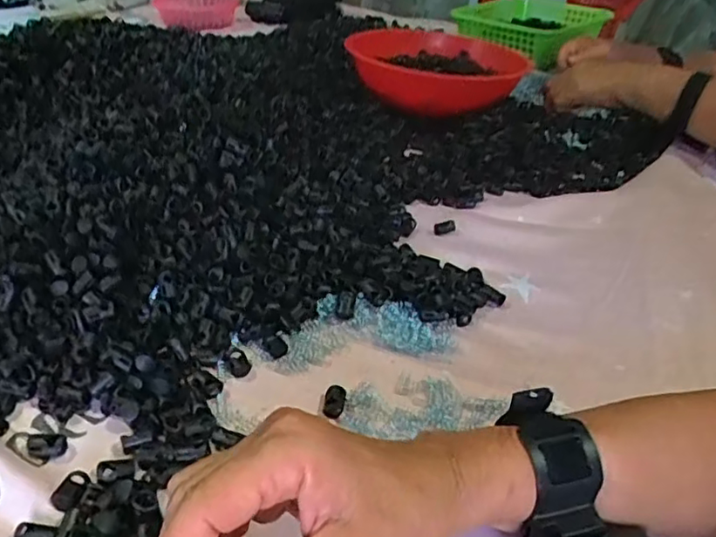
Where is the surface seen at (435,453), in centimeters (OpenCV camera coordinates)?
(3.5, 8.4, 27.2)

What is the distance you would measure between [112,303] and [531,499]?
0.29 metres

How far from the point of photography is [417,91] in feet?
2.37

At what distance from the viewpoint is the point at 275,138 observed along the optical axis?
546 millimetres

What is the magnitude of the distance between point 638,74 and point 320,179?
0.44 metres

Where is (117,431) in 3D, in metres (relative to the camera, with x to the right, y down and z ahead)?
(-0.146, 0.098, 0.364)

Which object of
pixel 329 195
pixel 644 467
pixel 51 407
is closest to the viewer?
pixel 644 467

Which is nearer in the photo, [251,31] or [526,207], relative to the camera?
[526,207]

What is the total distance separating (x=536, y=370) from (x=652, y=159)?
41.3 cm

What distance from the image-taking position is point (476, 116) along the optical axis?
73.4cm

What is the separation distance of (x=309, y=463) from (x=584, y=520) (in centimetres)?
14.6

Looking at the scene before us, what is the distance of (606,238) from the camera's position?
1.819ft

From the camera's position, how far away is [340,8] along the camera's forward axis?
126.8 cm

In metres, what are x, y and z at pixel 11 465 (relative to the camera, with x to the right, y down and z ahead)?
(-0.192, 0.110, 0.334)

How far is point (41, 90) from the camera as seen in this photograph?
2.076 ft

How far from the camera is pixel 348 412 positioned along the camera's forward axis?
15.23 inches

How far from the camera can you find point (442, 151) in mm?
675

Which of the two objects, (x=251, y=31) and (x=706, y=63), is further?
(x=251, y=31)

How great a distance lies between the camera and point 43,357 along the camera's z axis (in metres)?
0.38

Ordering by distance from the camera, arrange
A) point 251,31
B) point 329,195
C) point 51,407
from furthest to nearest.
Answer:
point 251,31
point 329,195
point 51,407

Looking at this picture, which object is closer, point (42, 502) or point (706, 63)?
point (42, 502)

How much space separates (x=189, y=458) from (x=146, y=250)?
0.17 metres

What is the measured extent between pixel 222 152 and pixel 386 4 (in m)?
2.07
